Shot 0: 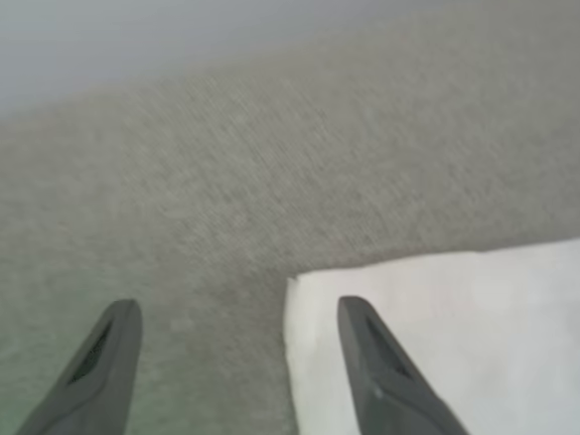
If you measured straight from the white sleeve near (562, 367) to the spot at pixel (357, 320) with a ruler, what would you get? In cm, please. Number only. 11.0
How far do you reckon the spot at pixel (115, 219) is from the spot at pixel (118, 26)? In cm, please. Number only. 19.1
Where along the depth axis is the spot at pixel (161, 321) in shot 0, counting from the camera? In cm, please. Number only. 16.2
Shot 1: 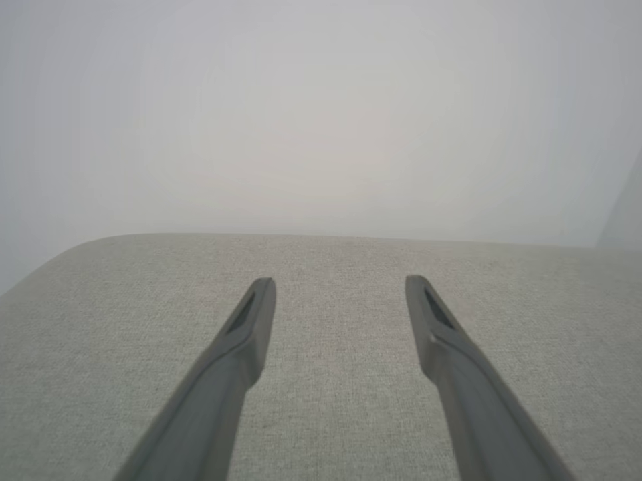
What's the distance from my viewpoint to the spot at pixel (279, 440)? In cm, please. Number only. 22.1
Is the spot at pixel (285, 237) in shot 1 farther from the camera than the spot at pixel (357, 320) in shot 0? yes
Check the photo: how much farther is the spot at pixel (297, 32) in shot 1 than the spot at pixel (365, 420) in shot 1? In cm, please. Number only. 29.9
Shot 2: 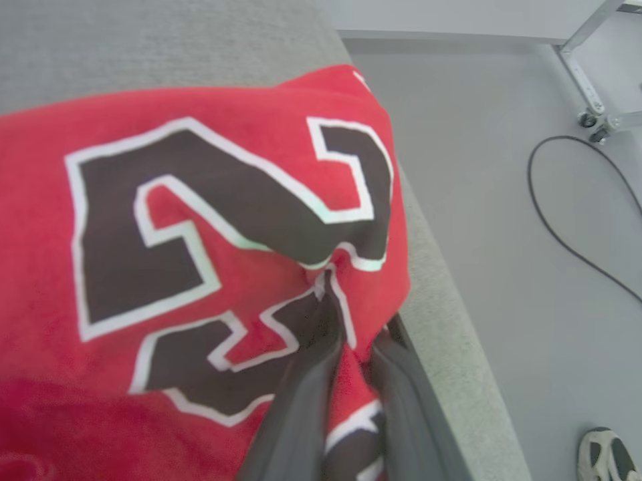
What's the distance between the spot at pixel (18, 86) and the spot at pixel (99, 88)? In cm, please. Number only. 3.4
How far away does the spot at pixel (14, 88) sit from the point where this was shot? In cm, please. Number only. 16.2
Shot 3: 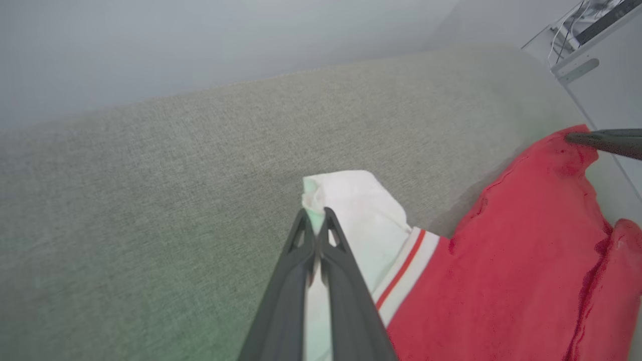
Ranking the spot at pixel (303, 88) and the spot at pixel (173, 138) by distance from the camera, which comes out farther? spot at pixel (303, 88)
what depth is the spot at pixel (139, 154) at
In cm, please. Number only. 17.6
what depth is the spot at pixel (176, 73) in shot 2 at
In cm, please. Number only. 18.5
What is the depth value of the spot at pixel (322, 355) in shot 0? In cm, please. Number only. 16.2
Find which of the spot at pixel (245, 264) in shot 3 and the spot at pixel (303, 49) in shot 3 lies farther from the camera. spot at pixel (303, 49) in shot 3
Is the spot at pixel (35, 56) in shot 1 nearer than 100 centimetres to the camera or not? yes
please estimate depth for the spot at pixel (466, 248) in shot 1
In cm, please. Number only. 45.0
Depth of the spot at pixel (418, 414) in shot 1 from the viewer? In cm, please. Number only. 23.1
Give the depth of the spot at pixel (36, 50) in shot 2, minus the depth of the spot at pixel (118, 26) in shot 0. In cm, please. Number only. -14.4
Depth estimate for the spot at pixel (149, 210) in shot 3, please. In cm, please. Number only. 16.2
